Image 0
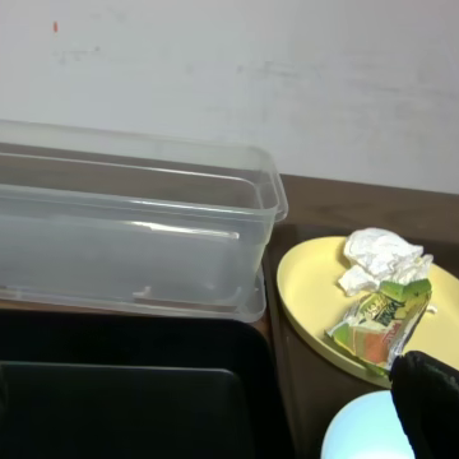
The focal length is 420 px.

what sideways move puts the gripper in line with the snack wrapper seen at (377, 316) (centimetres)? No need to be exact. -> right: 15 centimetres
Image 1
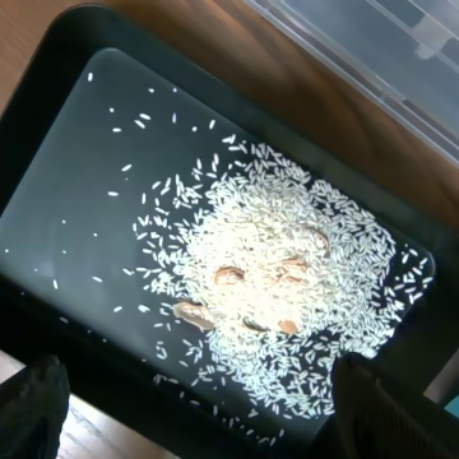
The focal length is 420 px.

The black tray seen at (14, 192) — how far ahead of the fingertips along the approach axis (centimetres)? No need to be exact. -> 17 centimetres
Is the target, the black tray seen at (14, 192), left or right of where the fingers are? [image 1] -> left
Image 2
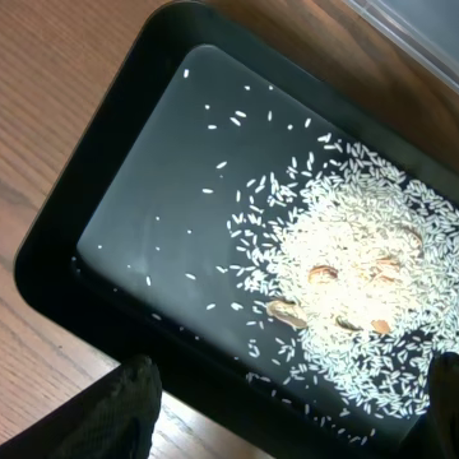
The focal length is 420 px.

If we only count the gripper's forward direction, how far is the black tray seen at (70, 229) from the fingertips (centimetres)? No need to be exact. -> 15 centimetres
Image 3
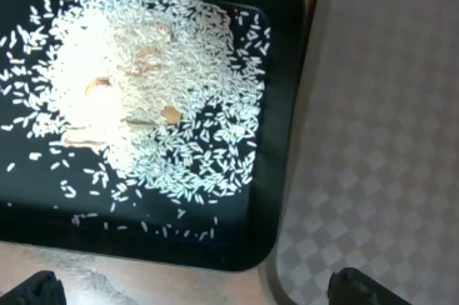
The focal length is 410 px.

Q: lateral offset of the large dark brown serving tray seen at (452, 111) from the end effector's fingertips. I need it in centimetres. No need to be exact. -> right: 19 centimetres
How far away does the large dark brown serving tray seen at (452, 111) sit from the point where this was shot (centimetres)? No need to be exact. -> 29 centimetres
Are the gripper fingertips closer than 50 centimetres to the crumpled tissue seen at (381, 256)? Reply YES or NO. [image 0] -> YES
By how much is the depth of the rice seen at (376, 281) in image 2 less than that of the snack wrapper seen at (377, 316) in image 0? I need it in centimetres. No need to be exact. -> 9 centimetres
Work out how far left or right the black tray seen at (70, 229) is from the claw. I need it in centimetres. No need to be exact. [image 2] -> left: 13 centimetres
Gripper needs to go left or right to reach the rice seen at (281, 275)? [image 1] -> right
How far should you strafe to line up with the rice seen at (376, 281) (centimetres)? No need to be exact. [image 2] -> right: 5 centimetres
